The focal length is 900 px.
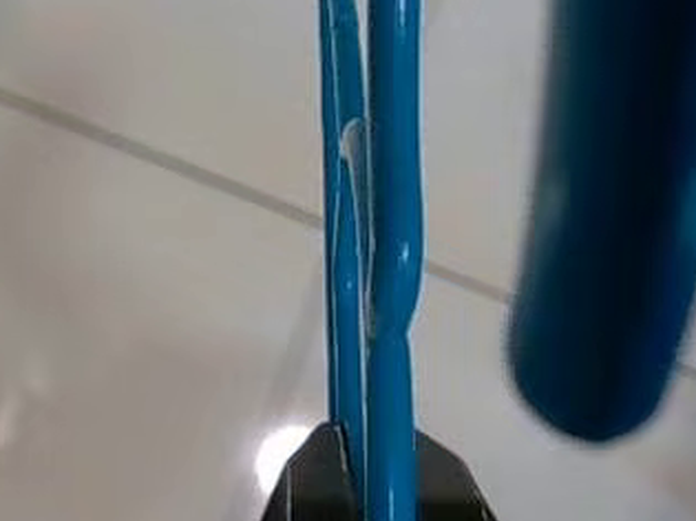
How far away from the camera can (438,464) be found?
3.39 inches

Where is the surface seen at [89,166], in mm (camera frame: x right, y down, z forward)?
(-179, -64, 613)

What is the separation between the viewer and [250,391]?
2.084 feet

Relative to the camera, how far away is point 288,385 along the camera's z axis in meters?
0.640

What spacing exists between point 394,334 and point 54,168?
57.3 centimetres

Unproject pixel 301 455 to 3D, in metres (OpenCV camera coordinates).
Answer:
(-0.005, 0.020, 0.089)

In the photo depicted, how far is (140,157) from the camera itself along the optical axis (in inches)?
24.49

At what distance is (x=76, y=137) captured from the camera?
24.12 inches

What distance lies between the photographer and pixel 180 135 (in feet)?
2.026

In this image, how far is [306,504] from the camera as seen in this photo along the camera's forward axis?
0.265 feet

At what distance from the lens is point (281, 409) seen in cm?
63.9

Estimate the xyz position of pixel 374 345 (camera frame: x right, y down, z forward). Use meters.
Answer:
(0.002, 0.007, 0.078)

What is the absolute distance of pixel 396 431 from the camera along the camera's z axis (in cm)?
7.4
